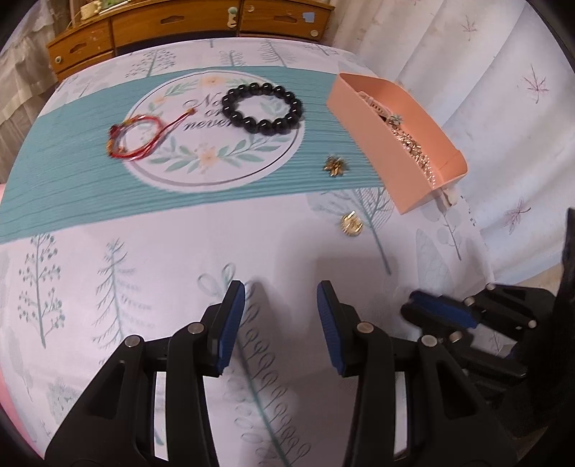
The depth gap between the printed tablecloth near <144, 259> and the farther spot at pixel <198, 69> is 105mm.
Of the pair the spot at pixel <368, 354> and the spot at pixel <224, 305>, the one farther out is the spot at pixel <224, 305>.
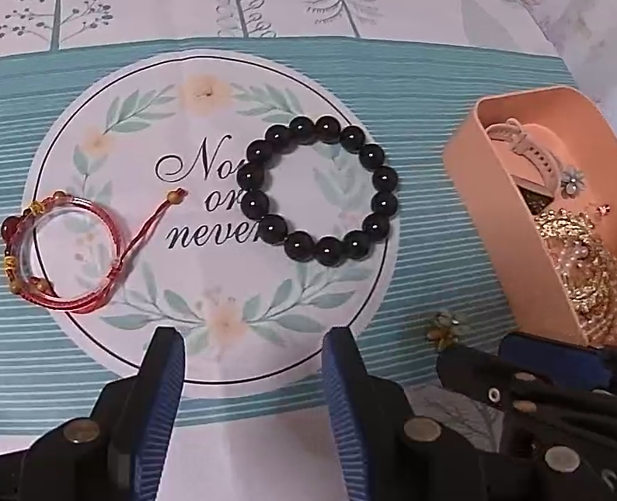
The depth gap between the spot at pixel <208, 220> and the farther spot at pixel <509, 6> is 147mm.
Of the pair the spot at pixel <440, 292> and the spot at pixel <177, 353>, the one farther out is the spot at pixel <440, 292>.
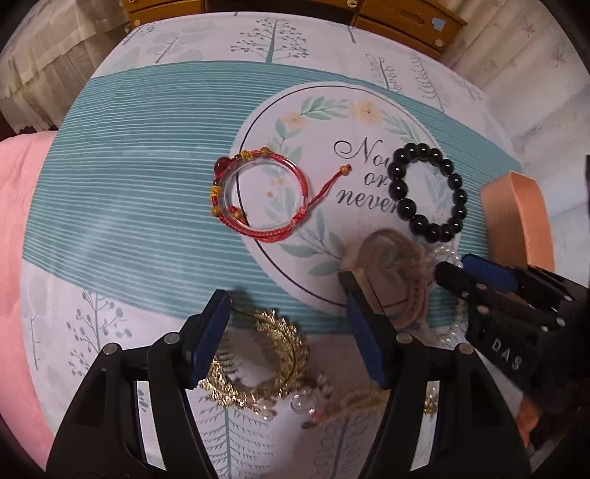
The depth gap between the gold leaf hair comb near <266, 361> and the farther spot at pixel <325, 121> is 44mm.
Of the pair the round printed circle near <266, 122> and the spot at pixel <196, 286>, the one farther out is the round printed circle near <266, 122>.
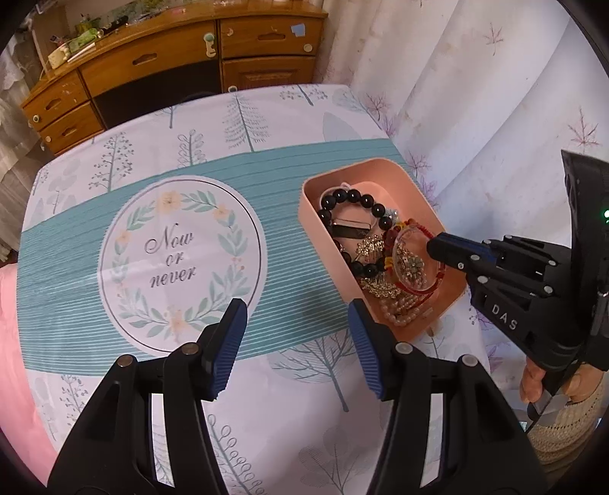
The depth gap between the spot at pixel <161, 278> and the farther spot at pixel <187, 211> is 32mm.
